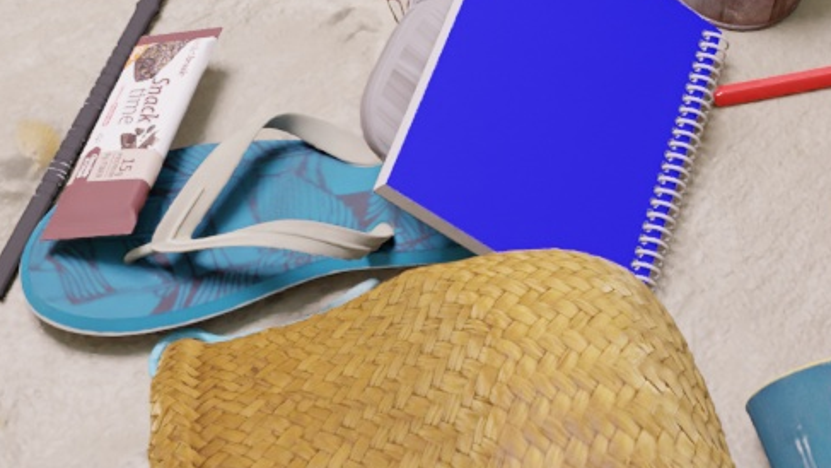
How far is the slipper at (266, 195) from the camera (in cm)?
85.3
